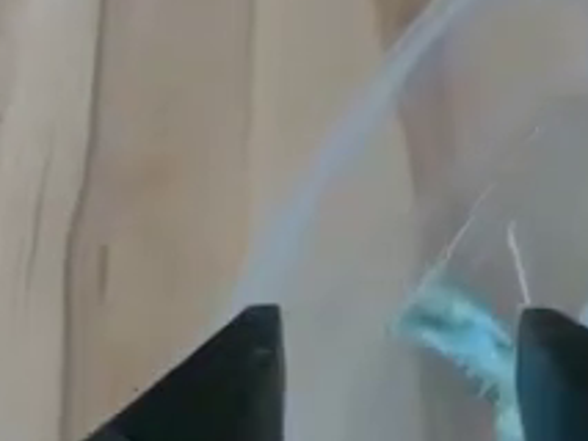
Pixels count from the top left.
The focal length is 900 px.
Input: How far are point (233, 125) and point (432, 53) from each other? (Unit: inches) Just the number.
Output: 2.3
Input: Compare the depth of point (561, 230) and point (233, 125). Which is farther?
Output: point (233, 125)
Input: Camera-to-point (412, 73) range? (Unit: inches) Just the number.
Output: 9.1
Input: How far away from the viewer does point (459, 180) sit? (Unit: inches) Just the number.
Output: 8.4
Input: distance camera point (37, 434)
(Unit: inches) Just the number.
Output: 9.2
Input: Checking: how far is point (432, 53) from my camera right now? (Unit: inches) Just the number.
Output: 9.1
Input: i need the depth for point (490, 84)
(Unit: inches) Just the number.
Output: 8.6
